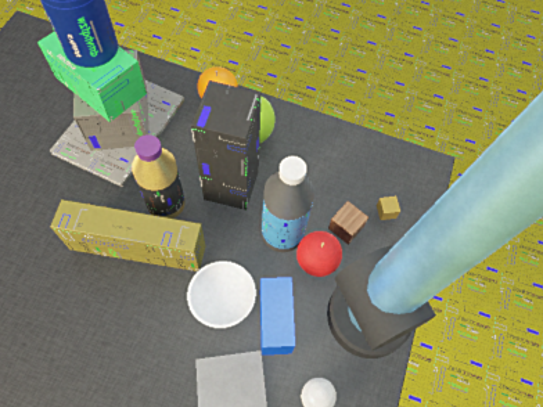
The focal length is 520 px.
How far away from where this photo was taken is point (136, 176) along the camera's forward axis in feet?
2.192

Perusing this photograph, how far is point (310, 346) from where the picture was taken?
2.291 ft

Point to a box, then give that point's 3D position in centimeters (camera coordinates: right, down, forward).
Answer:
(99, 82), at (-21.3, -15.1, 66.1)

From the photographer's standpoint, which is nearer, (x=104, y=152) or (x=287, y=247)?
(x=287, y=247)

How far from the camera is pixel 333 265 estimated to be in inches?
27.58

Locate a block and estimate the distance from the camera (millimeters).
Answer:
(348, 222), 736 millimeters

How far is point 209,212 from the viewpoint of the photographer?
77.6cm

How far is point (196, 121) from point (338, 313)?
306 millimetres

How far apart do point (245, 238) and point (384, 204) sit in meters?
0.210

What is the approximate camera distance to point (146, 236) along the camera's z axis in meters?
0.668

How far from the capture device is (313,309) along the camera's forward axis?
720 mm

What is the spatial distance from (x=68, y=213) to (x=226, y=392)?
0.982ft

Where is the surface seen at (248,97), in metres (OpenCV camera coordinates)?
(-0.027, -0.127, 0.624)

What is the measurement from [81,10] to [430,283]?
473 mm

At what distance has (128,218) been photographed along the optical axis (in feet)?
2.224

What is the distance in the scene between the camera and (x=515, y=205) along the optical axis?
374 millimetres

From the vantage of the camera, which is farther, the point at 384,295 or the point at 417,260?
the point at 384,295

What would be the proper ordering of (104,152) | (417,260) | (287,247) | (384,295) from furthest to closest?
(104,152), (287,247), (384,295), (417,260)

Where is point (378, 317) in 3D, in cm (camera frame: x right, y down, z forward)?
(12.2, 12.9, 58.7)

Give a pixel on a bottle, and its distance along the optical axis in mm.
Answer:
[287, 205], 623 mm
